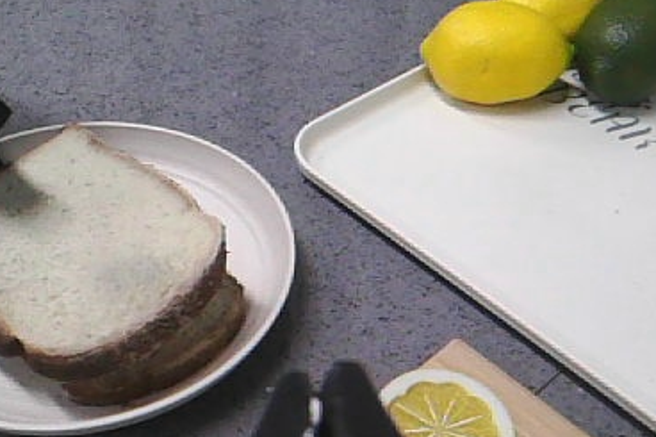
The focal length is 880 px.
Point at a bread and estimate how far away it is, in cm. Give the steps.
Pixel: (75, 261)
Edge pixels: (4, 354), (153, 170)
Span in pixels = sqrt((153 - 4)^2 + (354 - 170)^2) = 237 px
Physical span ≈ 10.7 cm
Depth = focal length * physical span / span in pixels = 880 * 10.7 / 237 = 39.7 cm
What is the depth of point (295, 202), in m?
0.49
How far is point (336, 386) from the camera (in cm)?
10.6
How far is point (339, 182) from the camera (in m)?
0.50
